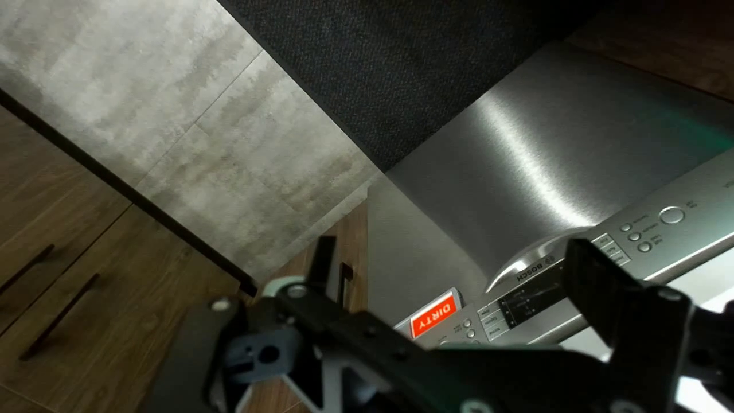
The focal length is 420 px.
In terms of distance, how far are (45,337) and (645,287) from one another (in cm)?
100.8

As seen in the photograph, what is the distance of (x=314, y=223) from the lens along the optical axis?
1.334 metres

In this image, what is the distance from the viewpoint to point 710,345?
4.36 inches

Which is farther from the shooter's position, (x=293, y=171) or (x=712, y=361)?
(x=293, y=171)

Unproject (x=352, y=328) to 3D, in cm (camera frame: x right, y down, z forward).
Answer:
(-0.4, 2.6, 9.2)

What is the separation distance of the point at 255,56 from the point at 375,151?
0.404 m

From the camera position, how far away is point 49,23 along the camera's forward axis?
103.5 centimetres

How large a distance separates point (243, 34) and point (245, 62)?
68 mm

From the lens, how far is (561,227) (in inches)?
21.97

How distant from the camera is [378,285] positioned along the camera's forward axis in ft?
2.563

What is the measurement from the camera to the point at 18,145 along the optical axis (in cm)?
104.1

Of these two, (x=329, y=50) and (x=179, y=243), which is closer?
(x=329, y=50)

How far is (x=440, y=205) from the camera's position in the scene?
2.721ft

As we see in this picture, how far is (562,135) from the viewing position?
703mm

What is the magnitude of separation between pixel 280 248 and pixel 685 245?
113.9 cm

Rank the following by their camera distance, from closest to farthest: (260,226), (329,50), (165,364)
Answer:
(165,364) < (329,50) < (260,226)

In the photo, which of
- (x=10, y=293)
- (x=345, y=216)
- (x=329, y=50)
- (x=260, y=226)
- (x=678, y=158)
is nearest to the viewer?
(x=678, y=158)

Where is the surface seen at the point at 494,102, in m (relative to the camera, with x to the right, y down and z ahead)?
(0.289, -0.244, 0.978)

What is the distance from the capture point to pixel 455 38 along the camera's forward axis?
106.9 cm

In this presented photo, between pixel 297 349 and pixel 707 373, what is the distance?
0.111 m

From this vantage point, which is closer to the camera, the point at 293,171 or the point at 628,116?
the point at 628,116

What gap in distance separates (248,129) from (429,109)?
0.508m

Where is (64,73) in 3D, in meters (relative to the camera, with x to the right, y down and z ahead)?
(-0.792, -0.349, 1.094)
